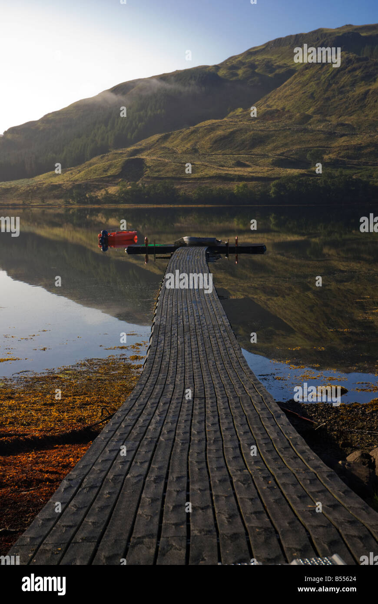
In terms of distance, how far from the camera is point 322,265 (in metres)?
44.6

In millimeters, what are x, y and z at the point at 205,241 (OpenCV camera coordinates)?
(1552, -5583, 43094)

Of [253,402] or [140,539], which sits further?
[253,402]

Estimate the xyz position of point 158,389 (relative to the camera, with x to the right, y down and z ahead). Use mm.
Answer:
(-777, 2221, 11781)

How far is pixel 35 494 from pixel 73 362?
38.9ft

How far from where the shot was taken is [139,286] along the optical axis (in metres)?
35.9

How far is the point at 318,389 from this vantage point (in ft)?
54.8

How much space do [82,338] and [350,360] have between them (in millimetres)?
12862

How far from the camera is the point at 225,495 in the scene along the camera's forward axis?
611 centimetres

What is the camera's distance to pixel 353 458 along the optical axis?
10.2m

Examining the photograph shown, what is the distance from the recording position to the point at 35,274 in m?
42.2

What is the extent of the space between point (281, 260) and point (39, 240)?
34957 mm

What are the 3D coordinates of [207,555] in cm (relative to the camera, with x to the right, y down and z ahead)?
(20, 262, 480)

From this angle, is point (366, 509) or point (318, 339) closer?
point (366, 509)

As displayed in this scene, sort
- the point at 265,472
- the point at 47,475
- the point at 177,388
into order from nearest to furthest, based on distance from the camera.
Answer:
1. the point at 265,472
2. the point at 47,475
3. the point at 177,388

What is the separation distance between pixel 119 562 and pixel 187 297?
1834 centimetres

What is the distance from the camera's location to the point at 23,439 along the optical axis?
1228 centimetres

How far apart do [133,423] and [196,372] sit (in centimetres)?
403

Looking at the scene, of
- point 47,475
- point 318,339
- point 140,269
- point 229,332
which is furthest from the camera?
point 140,269

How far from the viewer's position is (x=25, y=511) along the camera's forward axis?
8125 mm

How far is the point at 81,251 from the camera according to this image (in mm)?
54594

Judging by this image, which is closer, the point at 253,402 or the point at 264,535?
the point at 264,535

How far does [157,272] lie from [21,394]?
25.9 metres
